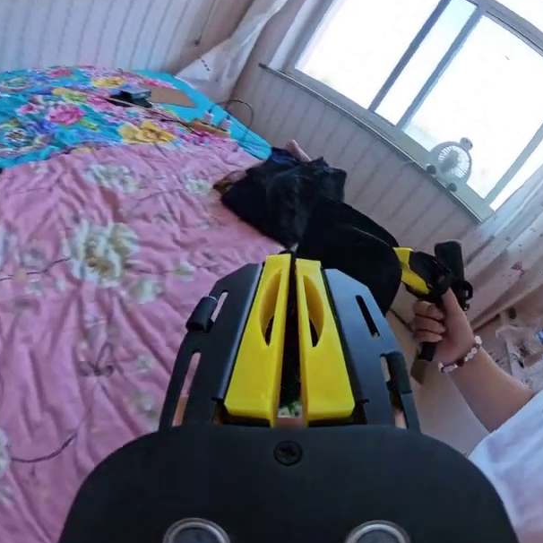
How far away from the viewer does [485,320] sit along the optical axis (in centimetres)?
112.4

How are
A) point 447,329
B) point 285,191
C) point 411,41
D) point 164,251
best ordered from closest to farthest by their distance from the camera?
point 447,329
point 164,251
point 285,191
point 411,41

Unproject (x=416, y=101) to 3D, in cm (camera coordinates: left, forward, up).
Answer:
(-89.6, 119.6, 107.3)

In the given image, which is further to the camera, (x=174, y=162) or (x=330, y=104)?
(x=330, y=104)

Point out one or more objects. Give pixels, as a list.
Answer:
- bed [26,282]

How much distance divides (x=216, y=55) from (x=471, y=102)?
67.98 inches

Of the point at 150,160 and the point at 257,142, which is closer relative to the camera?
the point at 150,160

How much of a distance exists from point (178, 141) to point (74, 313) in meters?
0.73

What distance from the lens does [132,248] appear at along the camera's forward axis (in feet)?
1.51

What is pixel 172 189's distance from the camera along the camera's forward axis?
2.036 ft

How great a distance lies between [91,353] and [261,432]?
0.38 metres

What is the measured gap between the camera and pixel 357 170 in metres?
1.44

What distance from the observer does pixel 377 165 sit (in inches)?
53.23

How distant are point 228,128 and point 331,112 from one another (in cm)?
76.5

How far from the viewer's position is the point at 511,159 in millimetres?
973

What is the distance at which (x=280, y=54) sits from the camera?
1429mm

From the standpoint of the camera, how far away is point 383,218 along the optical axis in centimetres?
146.1

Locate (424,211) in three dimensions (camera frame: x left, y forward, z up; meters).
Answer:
(-0.901, 1.290, 0.348)
